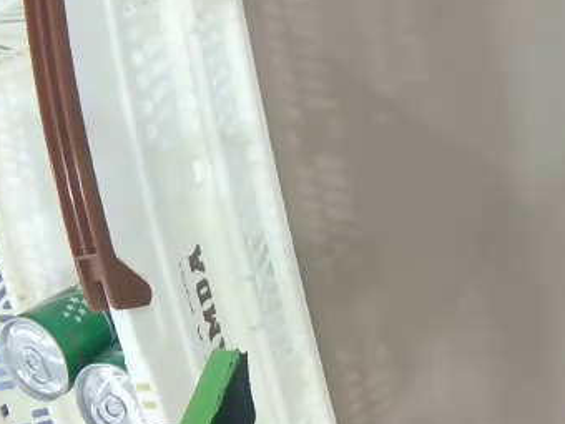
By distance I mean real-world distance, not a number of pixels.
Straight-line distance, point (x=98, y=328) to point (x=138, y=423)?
About 62mm apart.
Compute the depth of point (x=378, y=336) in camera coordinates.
Maybe 394mm.
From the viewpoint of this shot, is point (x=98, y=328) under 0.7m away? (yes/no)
Yes
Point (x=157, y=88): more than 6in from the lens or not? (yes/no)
Yes
